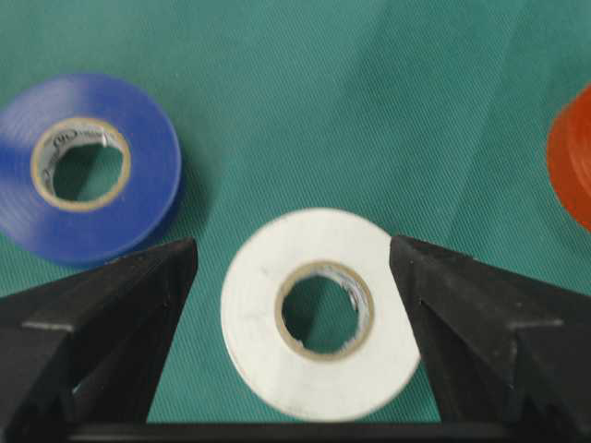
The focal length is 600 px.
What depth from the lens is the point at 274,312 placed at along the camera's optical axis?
0.716 feet

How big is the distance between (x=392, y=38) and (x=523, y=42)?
0.200ft

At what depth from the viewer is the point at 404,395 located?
23.3cm

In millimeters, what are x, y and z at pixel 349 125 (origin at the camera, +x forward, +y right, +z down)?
(259, 25, -45)

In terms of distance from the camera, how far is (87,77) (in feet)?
0.74

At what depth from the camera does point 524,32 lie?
277 millimetres

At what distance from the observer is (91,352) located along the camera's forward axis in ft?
0.31

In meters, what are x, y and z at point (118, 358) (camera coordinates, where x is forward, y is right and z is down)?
(0.125, -0.036, 0.027)

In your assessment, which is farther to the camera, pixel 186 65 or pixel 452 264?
pixel 186 65

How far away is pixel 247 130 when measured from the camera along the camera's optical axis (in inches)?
9.99

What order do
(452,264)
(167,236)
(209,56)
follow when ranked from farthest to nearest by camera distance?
(209,56) > (167,236) > (452,264)

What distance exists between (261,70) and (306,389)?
0.14 m

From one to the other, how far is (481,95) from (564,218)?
6.5 cm

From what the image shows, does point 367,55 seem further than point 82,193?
Yes

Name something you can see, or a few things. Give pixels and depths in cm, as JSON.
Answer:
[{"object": "white roll", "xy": [319, 313], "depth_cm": 23.8}]

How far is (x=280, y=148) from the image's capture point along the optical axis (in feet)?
0.83

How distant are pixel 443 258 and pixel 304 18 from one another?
0.582 ft

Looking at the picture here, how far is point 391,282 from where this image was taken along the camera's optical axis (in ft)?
0.74
